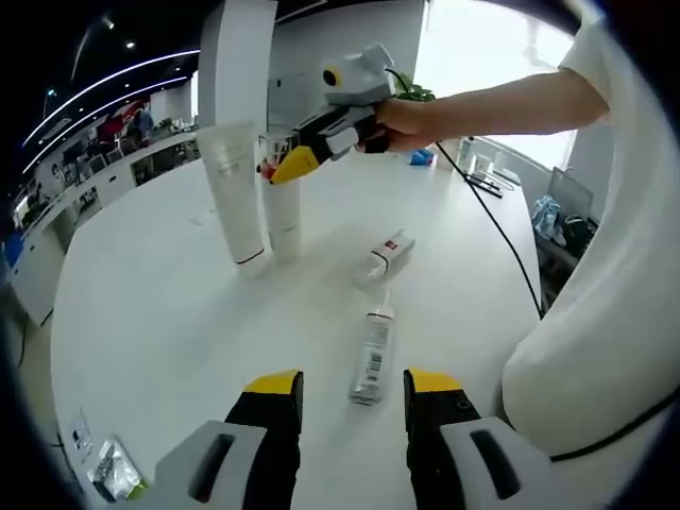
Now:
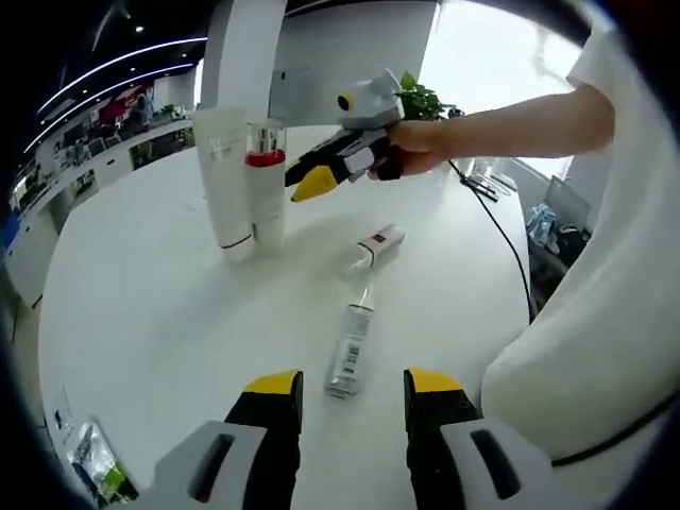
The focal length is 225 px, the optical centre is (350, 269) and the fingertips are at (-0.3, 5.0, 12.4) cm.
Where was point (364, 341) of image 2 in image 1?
[385, 348]
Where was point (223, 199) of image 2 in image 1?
[235, 215]
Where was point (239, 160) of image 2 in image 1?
[249, 176]
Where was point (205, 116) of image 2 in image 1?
[210, 133]
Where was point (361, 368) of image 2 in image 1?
[384, 375]
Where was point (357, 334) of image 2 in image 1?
[378, 342]
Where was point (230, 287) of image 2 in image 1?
[244, 301]
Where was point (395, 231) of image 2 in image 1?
[405, 236]
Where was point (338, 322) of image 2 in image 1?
[357, 331]
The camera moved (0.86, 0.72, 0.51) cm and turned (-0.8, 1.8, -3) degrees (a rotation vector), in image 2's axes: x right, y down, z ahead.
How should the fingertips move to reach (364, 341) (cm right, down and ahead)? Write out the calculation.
Same point in image 1: (385, 348)
Lens distortion: small
Corrected for the turn = (385, 348) rotated by (0.8, -1.8, 3) degrees = (374, 346)
Disparity in x = 374 - 364 = 10 px
Pixels from centre = 374 - 350 = 24 px
Depth = (focal length × move right - pixels from centre × move ahead) / disparity = (225 × 0.86 - 24 × 0.51) / 10 = (193.5 - 12.24) / 10 = 181.26 / 10 = 18.1 cm
Right of the camera ≈ 1.2 cm
Down from the camera ≈ 6.0 cm
From the fingertips = (right, down, depth) - fingertips = (1.2, 6.0, 18.1) - (-0.3, 5.0, 12.4) = (1.5, 1.0, 5.7) cm
Would closing now pinch that exact spot? no
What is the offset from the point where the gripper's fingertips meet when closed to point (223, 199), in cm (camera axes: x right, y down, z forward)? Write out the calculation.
Same point in image 1: (235, 215)
Lens distortion: too large to triangulate
Depth by eye ≈ 19.7 cm
Right of the camera ≈ -13.0 cm
Down from the camera ≈ -7.3 cm
From the fingertips = (right, down, depth) - fingertips = (-13.0, -7.3, 19.7) - (-0.3, 5.0, 12.4) = (-12.7, -12.3, 7.3) cm
Would closing now pinch that exact spot? no
